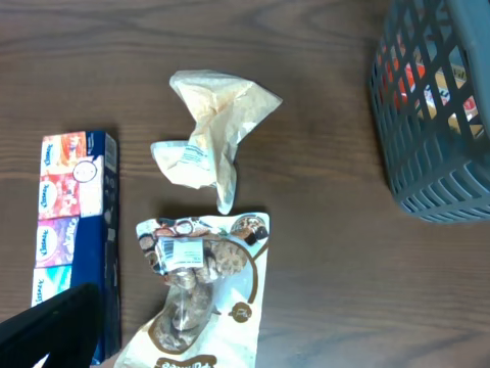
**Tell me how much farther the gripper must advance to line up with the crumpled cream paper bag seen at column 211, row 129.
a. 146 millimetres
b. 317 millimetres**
b. 317 millimetres

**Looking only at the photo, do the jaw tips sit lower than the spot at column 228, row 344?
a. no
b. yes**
a. no

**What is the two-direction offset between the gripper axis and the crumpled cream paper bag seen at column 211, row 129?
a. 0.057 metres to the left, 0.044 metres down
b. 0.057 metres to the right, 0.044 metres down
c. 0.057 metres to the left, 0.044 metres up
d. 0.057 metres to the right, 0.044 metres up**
a. 0.057 metres to the left, 0.044 metres down

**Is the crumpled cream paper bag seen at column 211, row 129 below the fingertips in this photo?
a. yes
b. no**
b. no

